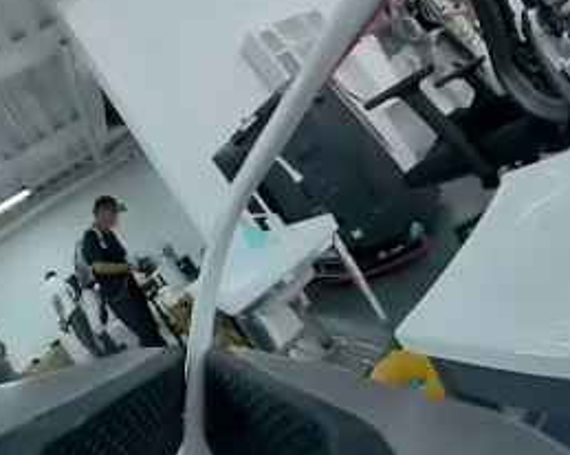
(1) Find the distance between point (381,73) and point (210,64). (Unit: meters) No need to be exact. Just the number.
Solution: 1.8
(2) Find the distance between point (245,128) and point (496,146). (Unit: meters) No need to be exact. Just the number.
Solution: 1.1
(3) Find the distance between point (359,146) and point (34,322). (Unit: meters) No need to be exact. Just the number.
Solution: 4.2
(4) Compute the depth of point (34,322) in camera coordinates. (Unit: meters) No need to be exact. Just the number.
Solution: 3.4
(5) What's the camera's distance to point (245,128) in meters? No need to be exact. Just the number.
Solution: 1.6
